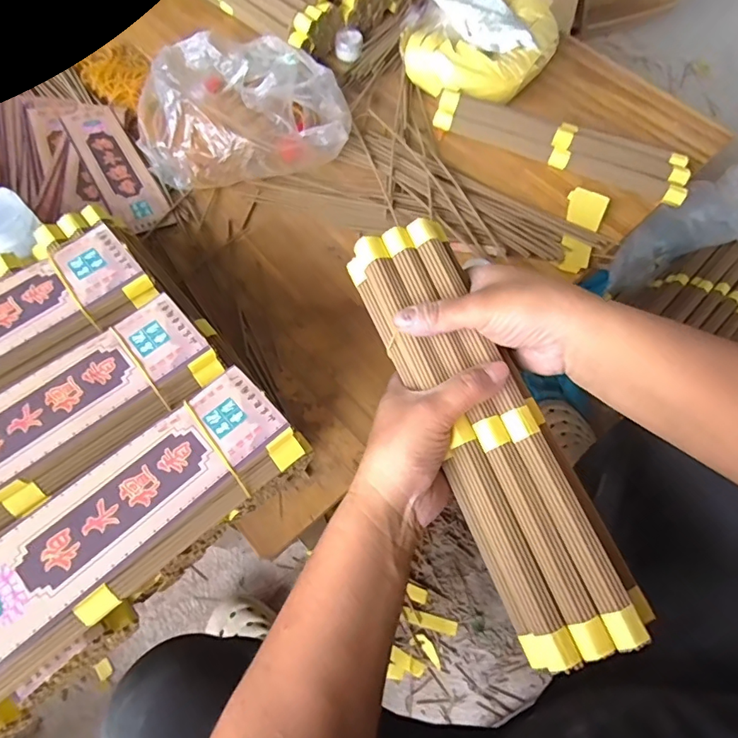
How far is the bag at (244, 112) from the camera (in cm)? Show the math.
Endpoints: (137, 112), (350, 112)
True size ≈ 25.0 cm
Size in pixels = 350 - 137 = 213 px
Focal length ≈ 490 px
Distance from the camera = focal length · true size / size in pixels = 490 · 25.0 / 213 = 57.5 cm
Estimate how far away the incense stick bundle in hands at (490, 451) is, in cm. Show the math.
Endpoints: (386, 232), (600, 659)
True size ≈ 34.1 cm
Size in pixels = √((600 - 386)² + (659 - 232)²) = 478 px
Distance from the camera = focal length · true size / size in pixels = 490 · 34.1 / 478 = 35.0 cm
